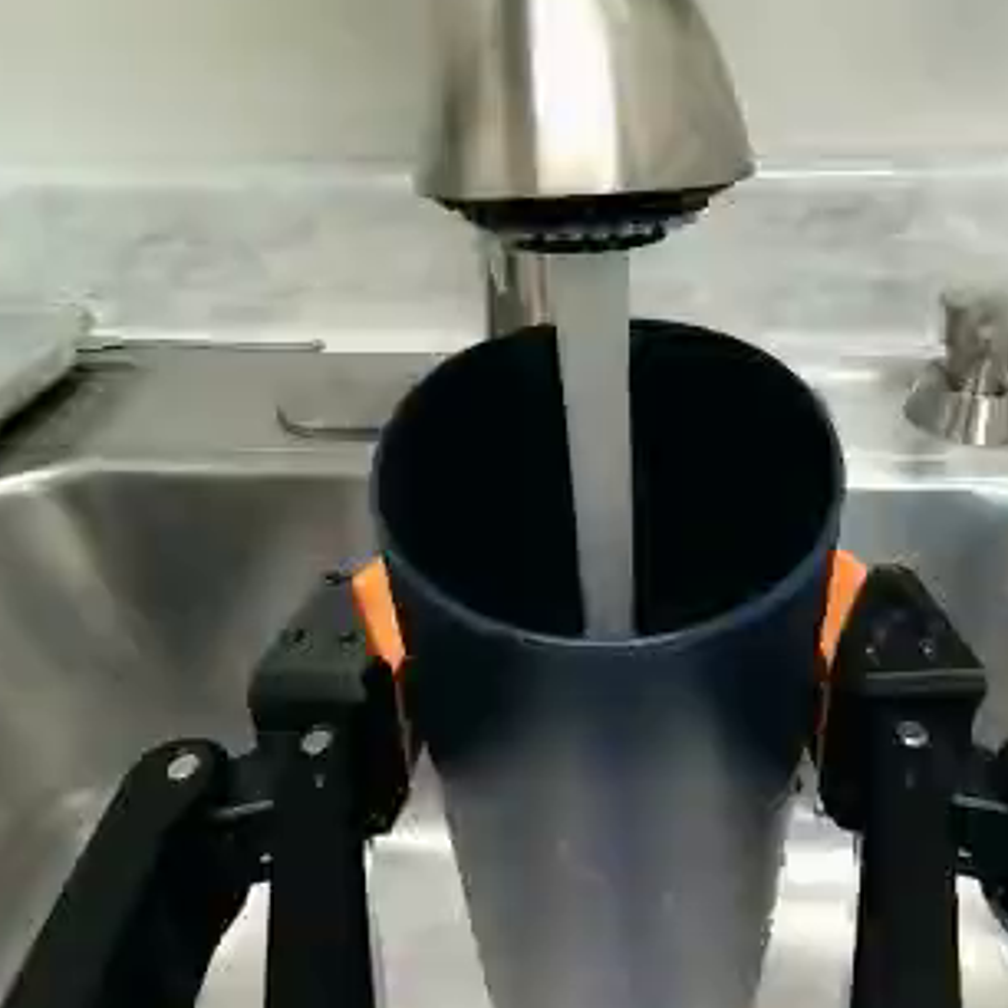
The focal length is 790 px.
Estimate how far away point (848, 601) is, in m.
0.14
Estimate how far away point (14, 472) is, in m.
0.35
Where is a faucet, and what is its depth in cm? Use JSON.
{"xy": [976, 390], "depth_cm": 34.1}
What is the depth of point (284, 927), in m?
0.10
